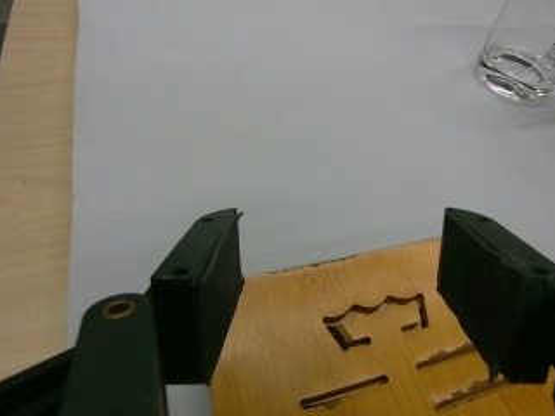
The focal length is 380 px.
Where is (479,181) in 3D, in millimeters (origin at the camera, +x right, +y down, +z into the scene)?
(127, -17, 226)

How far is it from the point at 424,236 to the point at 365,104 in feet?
0.364

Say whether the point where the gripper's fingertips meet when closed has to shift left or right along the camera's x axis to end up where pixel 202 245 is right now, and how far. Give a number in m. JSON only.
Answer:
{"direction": "left", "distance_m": 0.036}

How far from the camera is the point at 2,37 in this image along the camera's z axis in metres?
1.378

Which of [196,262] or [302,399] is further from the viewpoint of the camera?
[302,399]

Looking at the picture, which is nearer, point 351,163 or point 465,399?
point 465,399

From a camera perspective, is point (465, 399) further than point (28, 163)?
No

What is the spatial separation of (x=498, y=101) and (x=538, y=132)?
1.54 inches

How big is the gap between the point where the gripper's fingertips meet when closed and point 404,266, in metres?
0.074

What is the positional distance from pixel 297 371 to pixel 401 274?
0.211 feet

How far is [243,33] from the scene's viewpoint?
0.302m

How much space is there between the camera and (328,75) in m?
0.279

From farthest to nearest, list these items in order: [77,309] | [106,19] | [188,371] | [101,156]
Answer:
1. [106,19]
2. [101,156]
3. [77,309]
4. [188,371]

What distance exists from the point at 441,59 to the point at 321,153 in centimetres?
17.0

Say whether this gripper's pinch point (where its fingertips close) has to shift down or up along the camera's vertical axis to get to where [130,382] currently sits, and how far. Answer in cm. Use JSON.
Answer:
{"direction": "down", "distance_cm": 1.6}

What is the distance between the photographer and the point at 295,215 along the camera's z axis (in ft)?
0.648

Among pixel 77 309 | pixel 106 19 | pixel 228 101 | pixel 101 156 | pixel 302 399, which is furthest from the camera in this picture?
pixel 106 19

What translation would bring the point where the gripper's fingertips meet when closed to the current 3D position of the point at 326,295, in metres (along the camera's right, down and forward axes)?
(0.002, 0.030, 0.048)

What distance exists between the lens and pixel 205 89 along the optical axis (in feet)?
0.835

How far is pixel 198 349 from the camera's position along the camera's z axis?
0.074m

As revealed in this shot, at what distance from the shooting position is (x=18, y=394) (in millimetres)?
66

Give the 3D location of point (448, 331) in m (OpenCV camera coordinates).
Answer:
(0.073, 0.053, 0.153)

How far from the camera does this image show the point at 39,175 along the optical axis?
224 mm

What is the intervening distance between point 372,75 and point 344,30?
0.066m

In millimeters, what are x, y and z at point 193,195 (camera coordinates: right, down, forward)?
(-43, -7, 201)

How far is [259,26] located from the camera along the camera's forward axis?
12.25 inches

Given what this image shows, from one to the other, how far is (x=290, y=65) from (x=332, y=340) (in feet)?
0.686
